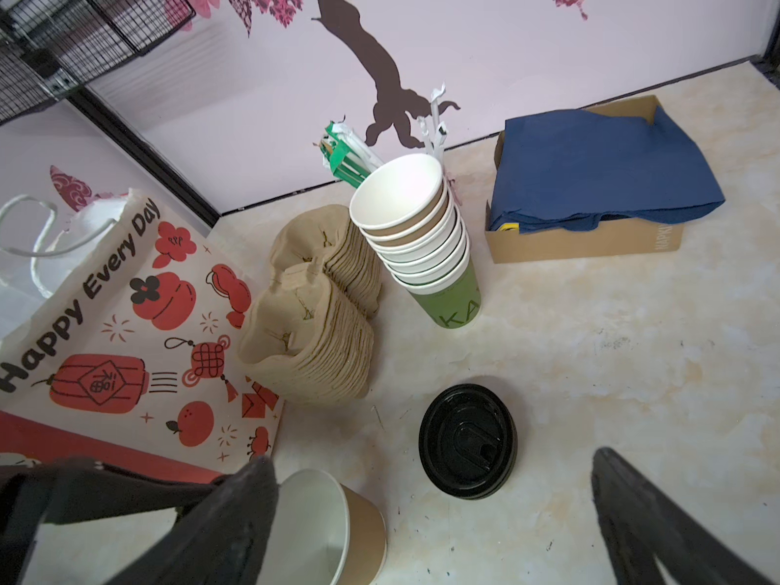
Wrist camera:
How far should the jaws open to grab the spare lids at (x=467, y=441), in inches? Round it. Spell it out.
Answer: four inches
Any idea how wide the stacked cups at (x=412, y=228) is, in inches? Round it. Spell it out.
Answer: three inches
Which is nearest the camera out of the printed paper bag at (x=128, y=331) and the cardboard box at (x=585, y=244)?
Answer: the printed paper bag
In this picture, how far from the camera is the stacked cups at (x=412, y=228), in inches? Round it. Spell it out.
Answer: eleven inches
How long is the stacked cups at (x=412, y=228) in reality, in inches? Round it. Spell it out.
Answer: seven inches
